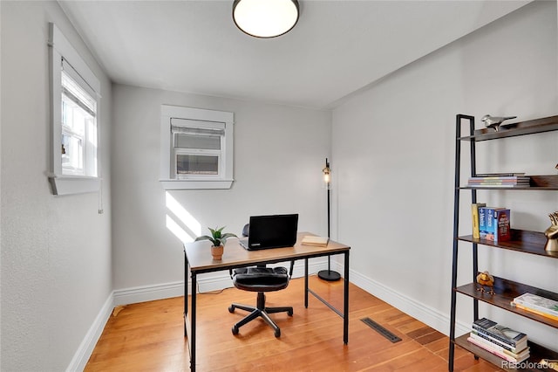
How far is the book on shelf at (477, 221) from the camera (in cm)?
173.3
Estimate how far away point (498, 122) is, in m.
1.61
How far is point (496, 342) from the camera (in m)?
1.57
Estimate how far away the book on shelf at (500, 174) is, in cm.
156.2
